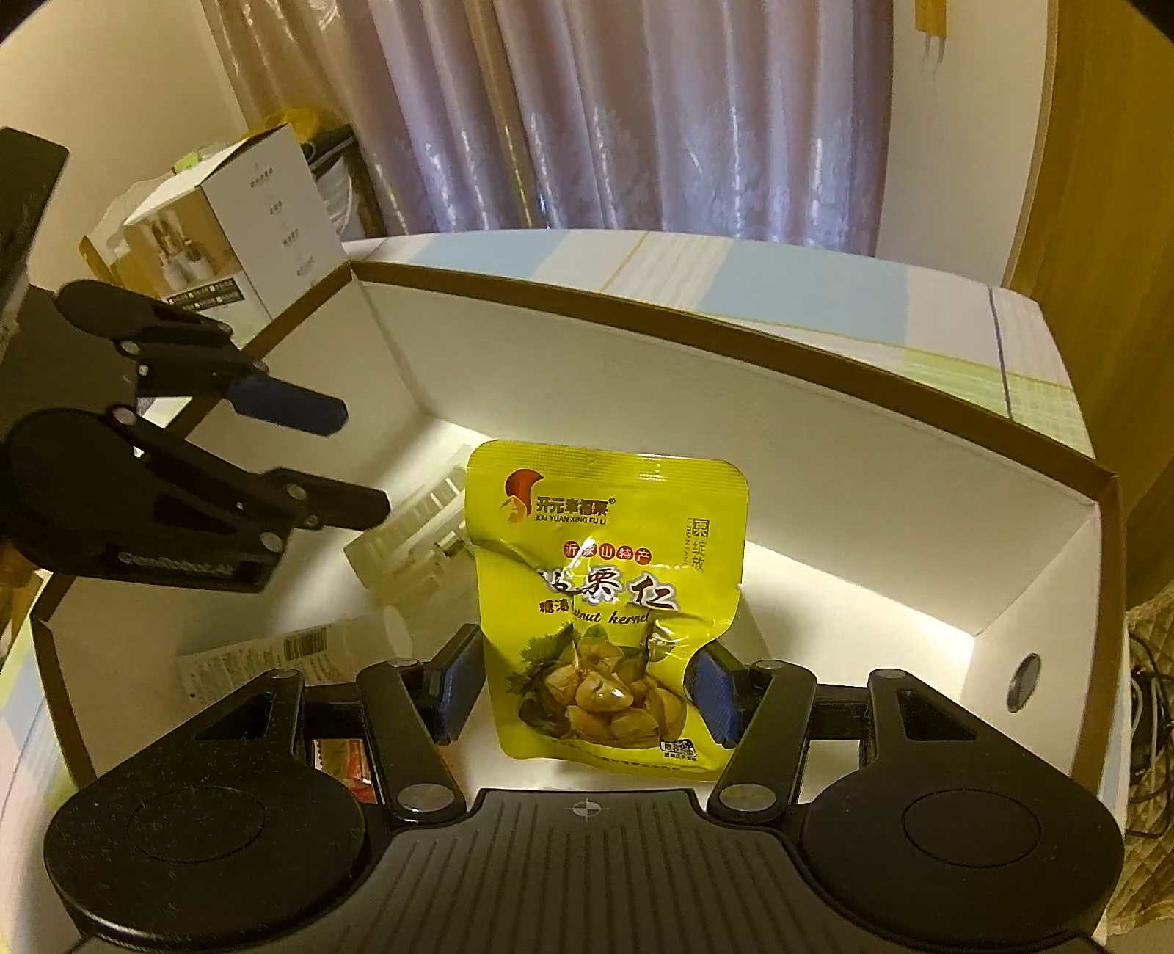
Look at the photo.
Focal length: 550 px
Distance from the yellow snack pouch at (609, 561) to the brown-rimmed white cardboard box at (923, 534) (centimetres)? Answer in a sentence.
The yellow snack pouch at (609, 561) lies at a distance from the brown-rimmed white cardboard box at (923, 534) of about 12.0 centimetres.
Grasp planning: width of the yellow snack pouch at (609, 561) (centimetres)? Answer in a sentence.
The physical width of the yellow snack pouch at (609, 561) comes out to 6.6 centimetres.
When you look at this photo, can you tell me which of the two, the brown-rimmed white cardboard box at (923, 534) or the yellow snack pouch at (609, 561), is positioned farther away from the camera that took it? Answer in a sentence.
Of the brown-rimmed white cardboard box at (923, 534) and the yellow snack pouch at (609, 561), the more remote from the camera is the brown-rimmed white cardboard box.
